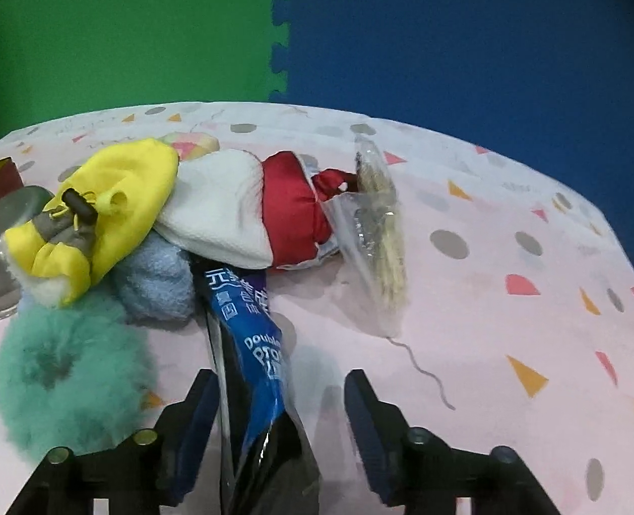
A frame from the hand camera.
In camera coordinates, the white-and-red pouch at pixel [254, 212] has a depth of 155 millimetres.
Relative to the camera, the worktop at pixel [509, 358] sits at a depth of 155 millimetres.
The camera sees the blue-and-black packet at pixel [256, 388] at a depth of 95 millimetres.
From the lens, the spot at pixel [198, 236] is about 131 millimetres away.
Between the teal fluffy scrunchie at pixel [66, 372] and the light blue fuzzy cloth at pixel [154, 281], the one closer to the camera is the teal fluffy scrunchie.
